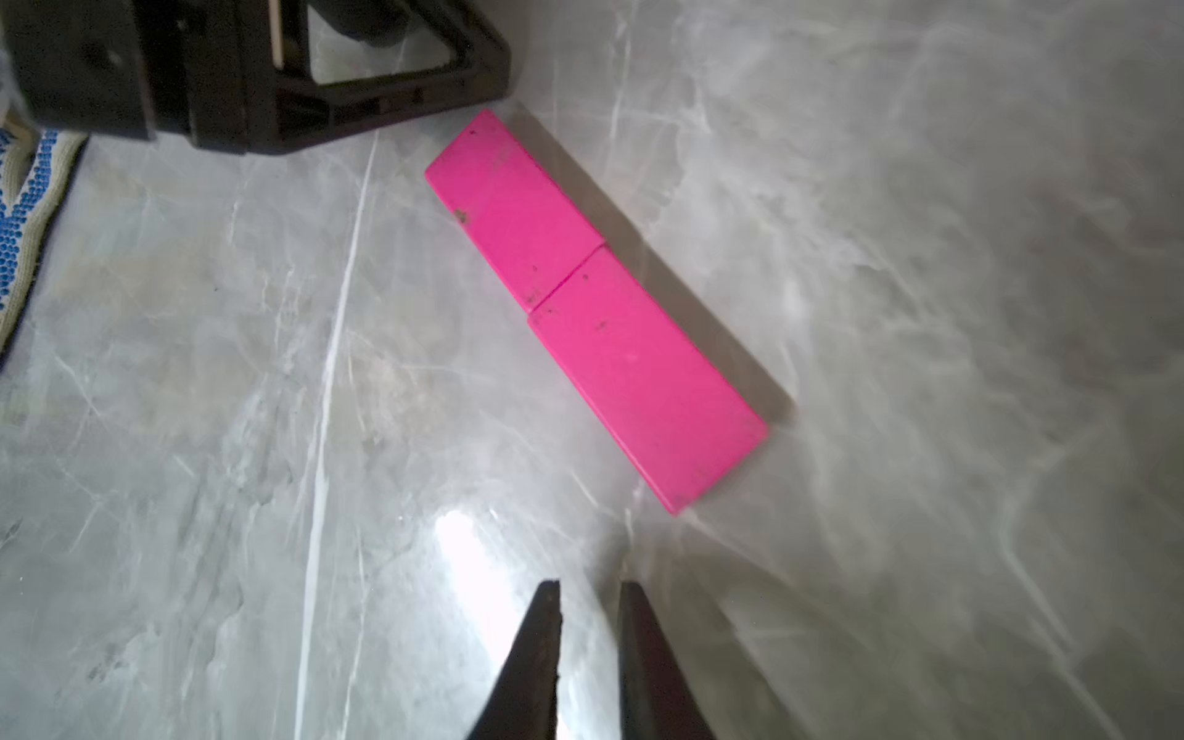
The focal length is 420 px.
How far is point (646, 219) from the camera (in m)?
0.123
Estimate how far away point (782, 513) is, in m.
0.101
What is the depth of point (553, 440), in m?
0.120
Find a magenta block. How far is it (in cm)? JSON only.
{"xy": [680, 420], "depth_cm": 9.7}
